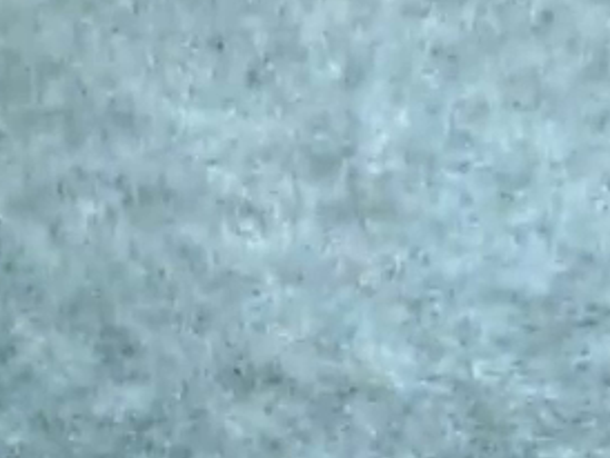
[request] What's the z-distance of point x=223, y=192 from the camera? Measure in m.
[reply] Maybe 0.144 metres.
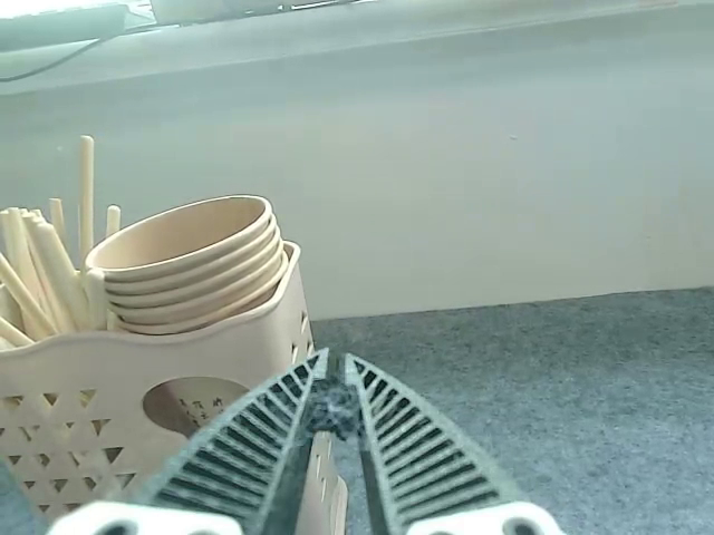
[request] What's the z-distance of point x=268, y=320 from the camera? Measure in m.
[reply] Maybe 0.191 metres.
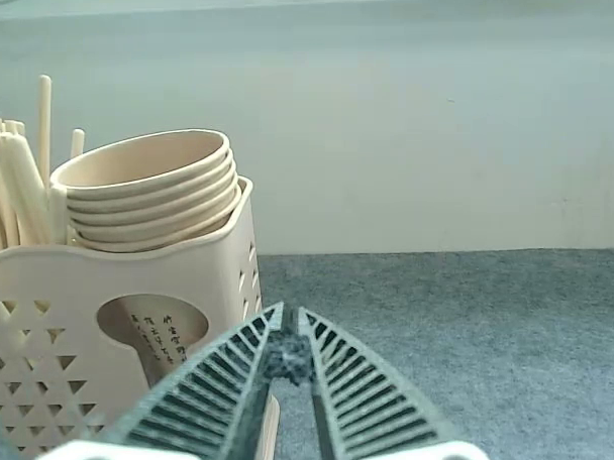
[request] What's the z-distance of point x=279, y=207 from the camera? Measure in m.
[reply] Maybe 0.471 metres.
